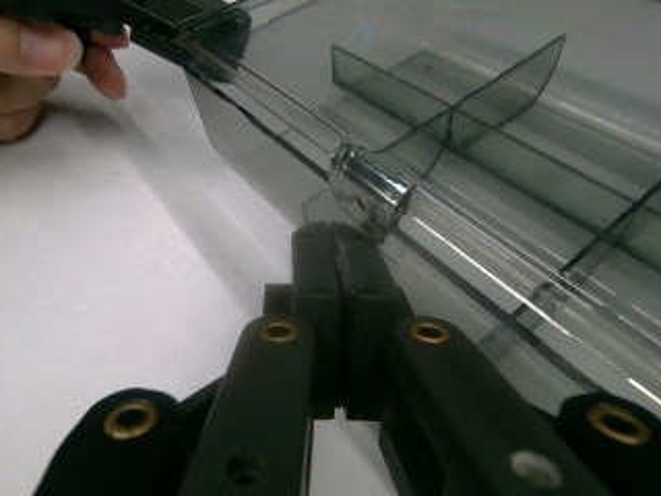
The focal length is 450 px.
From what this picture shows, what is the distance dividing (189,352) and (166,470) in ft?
0.264

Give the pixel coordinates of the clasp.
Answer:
[368,191]

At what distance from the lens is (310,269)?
86 mm

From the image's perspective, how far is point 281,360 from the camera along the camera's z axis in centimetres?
6.5

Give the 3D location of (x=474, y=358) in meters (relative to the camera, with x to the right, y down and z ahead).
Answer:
(0.020, 0.016, 0.067)

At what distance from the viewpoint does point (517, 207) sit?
0.492 ft

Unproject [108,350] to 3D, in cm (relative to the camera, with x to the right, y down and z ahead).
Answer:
(-6.7, 3.1, 13.0)

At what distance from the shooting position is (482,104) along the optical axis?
0.158 meters

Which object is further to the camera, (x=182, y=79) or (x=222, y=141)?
(x=182, y=79)

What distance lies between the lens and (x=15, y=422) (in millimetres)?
119

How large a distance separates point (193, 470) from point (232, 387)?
0.044 ft

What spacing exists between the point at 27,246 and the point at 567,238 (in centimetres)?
18.5

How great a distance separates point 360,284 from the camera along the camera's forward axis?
0.080m

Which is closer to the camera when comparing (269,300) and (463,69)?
(269,300)

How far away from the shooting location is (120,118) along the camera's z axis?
0.663 ft

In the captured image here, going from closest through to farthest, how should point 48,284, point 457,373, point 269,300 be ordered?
point 457,373, point 269,300, point 48,284

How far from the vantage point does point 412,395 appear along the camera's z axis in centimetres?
6.4

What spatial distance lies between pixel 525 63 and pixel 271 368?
0.148m
